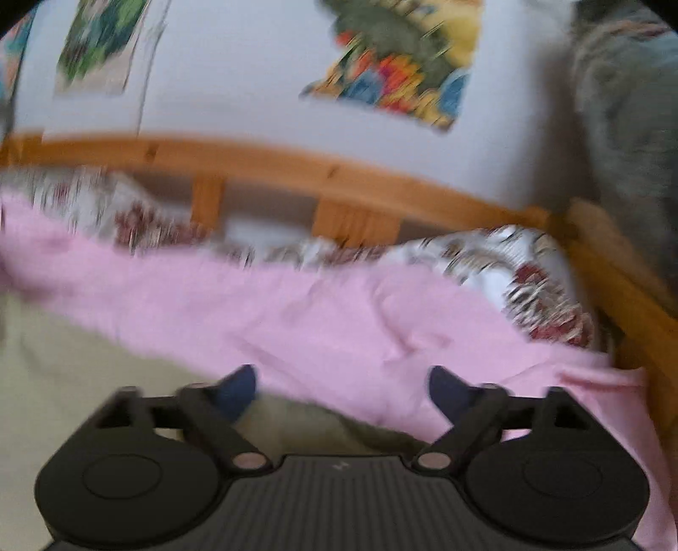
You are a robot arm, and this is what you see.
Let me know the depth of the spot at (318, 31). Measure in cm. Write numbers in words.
Thirty-seven centimetres.
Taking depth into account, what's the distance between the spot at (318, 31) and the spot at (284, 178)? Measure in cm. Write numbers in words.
Twenty-six centimetres.
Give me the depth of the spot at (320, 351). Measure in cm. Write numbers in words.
Twenty-seven centimetres.
